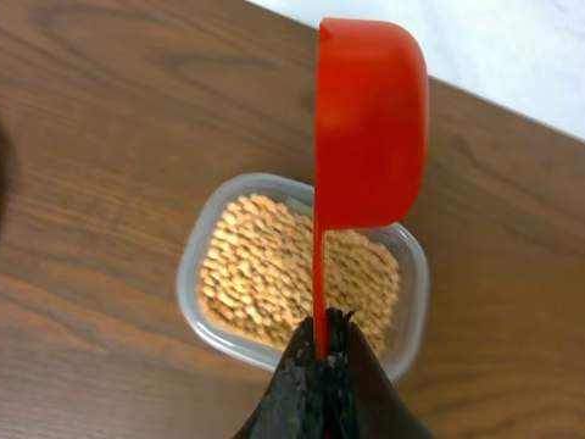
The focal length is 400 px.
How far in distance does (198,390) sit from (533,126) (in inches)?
18.01

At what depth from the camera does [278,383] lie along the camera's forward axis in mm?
73

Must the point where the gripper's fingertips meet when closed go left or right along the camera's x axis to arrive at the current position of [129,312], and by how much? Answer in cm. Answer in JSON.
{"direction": "left", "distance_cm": 12.4}

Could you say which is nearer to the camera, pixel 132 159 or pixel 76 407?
pixel 76 407

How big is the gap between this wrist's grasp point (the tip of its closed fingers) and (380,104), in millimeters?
66

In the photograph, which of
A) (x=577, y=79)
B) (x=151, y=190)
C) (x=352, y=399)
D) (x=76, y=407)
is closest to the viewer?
(x=352, y=399)

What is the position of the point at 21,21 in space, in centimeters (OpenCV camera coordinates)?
(-23.0, -16.9, 34.8)

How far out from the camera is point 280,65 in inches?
15.59

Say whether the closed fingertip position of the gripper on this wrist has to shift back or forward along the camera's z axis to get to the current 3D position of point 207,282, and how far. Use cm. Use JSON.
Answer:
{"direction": "forward", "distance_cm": 15.9}

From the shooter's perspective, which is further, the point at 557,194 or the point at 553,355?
the point at 557,194

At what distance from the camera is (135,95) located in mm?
350

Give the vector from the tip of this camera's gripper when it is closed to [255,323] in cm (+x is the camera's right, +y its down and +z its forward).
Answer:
(-2.9, 3.4, 16.5)

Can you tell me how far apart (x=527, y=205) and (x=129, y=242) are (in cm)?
39.5

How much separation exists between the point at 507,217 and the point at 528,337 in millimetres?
121

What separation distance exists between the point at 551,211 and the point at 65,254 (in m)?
0.47

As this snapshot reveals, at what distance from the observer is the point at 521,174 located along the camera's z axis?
16.76 inches

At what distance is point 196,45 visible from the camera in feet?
1.25

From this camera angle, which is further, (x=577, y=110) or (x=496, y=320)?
(x=577, y=110)

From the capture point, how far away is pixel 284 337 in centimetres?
26.8

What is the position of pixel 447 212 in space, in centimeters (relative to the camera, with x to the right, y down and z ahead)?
(15.6, -0.7, 38.6)

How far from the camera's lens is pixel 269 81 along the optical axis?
387 mm

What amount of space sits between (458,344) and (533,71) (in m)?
0.29

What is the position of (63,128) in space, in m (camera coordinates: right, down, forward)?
(-0.183, -0.073, 0.327)

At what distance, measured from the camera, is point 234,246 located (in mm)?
268

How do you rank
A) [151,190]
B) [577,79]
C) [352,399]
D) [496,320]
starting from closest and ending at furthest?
[352,399] → [151,190] → [496,320] → [577,79]

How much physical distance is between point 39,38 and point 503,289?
1.566ft

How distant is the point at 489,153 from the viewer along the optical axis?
42.4 centimetres
